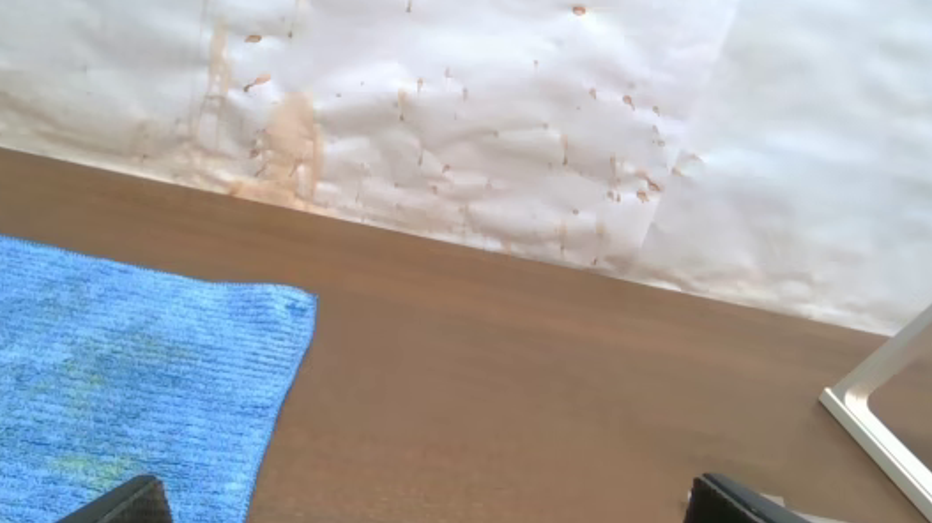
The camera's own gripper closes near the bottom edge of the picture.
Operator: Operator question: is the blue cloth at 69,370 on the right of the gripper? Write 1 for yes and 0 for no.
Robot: 0
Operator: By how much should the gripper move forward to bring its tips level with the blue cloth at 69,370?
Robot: ~19.6 cm
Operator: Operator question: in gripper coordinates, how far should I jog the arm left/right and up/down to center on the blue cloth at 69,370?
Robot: 21.5 cm left / 11.2 cm down
